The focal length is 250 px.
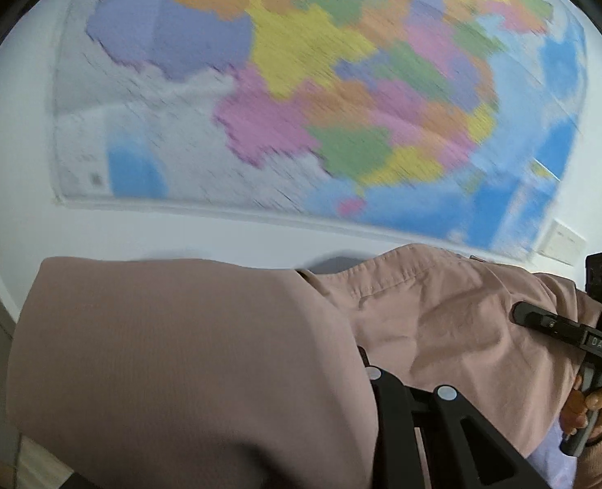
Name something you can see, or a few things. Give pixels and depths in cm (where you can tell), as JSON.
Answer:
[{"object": "wall socket", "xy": [560, 242]}, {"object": "large dusty-pink garment", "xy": [189, 350]}, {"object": "big coloured wall map", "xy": [344, 105], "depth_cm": 25.3}]

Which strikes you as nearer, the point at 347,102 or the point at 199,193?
the point at 347,102

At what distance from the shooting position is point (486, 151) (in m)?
0.267

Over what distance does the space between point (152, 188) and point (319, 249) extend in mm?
261

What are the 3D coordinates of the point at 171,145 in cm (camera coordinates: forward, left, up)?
(27.8, 16.7, 13.0)

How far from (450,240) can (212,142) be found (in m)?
0.367

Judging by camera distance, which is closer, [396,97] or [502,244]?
[396,97]

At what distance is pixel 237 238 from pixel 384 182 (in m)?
0.215

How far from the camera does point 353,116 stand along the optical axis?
0.260 meters

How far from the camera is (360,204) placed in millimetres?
321

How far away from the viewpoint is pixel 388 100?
0.808ft

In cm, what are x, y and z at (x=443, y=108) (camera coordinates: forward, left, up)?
(24.3, -17.4, 17.3)

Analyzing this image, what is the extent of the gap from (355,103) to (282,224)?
0.604 ft

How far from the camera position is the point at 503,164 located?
0.897 ft

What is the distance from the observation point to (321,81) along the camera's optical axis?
0.239 meters

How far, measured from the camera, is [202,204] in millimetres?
326

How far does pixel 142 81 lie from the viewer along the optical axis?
22.4cm

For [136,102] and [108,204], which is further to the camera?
[108,204]
